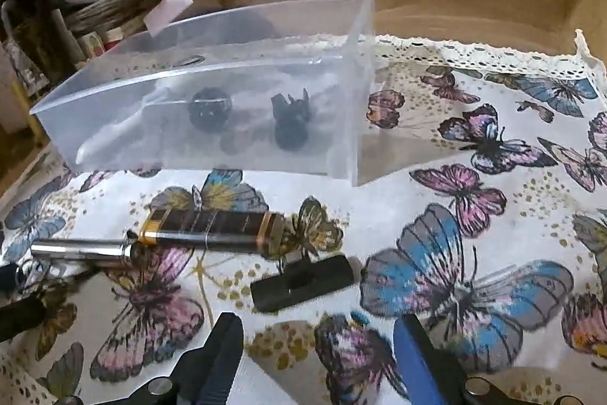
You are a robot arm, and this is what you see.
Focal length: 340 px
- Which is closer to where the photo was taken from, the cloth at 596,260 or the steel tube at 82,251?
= cloth
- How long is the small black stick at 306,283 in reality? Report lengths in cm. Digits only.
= 4.5
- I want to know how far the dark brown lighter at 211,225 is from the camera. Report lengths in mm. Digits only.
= 161
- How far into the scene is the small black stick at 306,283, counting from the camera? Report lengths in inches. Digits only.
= 5.7
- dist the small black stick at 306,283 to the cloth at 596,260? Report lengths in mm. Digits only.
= 139
